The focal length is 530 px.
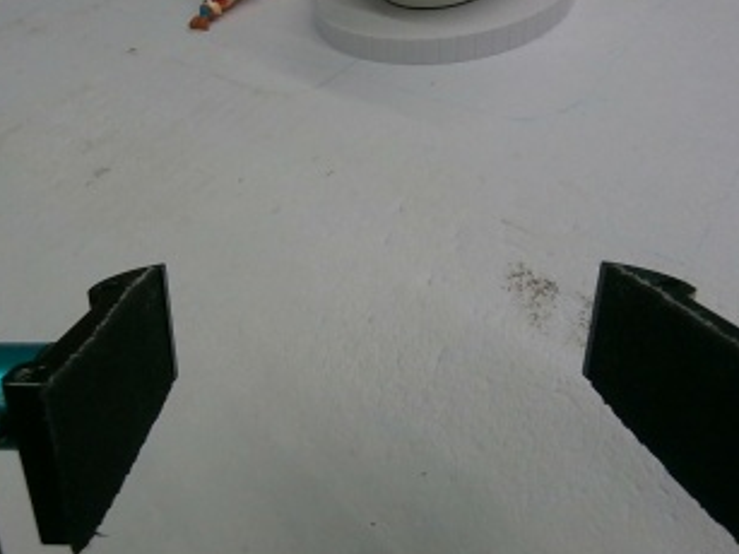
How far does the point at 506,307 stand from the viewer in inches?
7.48

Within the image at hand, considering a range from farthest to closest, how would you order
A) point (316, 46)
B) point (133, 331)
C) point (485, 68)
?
1. point (316, 46)
2. point (485, 68)
3. point (133, 331)

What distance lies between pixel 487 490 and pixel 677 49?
25.9 cm

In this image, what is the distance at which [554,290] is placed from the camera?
0.193 m

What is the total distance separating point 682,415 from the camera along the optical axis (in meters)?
0.081

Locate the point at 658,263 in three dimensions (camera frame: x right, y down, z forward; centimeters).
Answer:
(10.3, -0.5, 19.7)

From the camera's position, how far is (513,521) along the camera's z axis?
145mm

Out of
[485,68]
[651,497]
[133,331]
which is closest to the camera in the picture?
[133,331]

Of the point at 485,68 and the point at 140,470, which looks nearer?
the point at 140,470

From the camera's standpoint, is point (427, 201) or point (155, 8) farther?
point (155, 8)

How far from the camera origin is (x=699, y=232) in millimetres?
204

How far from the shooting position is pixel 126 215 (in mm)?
241

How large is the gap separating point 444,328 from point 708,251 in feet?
0.329

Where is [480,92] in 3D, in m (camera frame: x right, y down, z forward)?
(0.057, -0.097, 0.278)

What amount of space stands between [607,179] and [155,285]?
198 mm

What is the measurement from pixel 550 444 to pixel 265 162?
0.587 feet

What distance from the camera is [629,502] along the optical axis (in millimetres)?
146

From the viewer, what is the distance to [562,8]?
0.315 metres

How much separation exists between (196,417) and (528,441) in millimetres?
105

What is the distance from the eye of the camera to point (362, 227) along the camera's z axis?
22.2 centimetres

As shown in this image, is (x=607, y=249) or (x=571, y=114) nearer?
(x=607, y=249)

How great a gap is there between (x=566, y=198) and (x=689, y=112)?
0.084 meters

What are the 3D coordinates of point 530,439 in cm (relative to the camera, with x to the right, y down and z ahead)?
(4.7, 4.8, 15.9)
